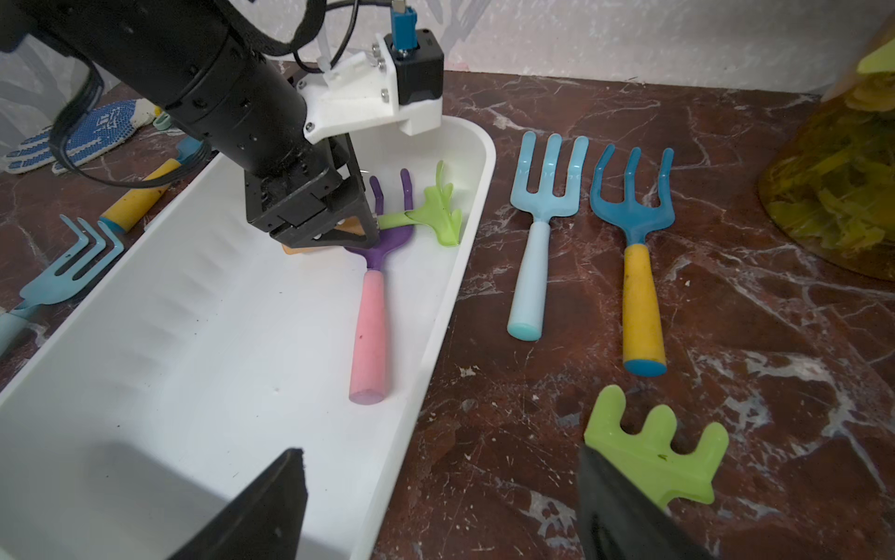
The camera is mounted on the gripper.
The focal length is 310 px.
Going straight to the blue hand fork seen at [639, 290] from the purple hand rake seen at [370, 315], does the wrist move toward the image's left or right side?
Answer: right
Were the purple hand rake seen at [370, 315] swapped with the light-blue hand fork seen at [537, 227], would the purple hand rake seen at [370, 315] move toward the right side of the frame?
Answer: yes
